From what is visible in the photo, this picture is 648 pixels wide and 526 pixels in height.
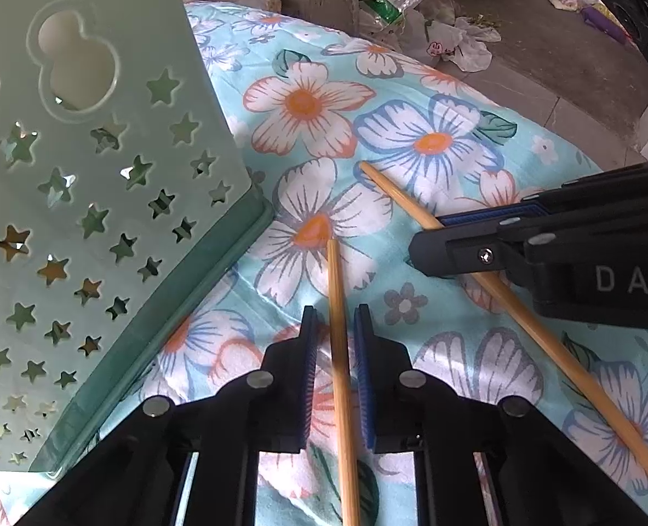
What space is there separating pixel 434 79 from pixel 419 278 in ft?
0.423

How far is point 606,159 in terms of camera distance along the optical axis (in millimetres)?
752

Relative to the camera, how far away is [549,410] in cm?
10.1

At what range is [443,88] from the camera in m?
0.168

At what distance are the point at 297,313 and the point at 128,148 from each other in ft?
0.273

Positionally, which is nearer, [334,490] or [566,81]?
[334,490]

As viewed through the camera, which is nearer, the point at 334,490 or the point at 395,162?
the point at 334,490

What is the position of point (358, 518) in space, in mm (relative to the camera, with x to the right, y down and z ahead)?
(11, 90, 92)

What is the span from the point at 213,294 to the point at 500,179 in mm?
142

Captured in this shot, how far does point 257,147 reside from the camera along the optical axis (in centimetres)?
16.2

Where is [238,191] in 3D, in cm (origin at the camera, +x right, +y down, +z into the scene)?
(-3.4, -2.8, 12.6)

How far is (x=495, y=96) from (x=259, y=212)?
1.054 m

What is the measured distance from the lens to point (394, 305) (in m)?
0.127

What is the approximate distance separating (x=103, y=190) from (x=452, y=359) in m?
0.127

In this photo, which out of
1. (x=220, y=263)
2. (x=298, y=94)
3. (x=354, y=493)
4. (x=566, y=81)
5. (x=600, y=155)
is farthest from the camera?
(x=566, y=81)

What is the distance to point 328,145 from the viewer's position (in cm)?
15.7

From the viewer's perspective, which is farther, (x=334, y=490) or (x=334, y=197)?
(x=334, y=197)

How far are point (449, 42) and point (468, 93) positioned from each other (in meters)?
0.951

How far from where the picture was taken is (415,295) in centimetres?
12.8

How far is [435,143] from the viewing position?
15.0 centimetres

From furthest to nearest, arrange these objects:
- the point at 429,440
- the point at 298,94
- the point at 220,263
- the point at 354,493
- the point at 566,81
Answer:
the point at 566,81
the point at 298,94
the point at 220,263
the point at 354,493
the point at 429,440

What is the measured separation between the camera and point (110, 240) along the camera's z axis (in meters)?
0.087

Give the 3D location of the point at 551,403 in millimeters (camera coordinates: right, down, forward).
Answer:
(88, 58, 102)
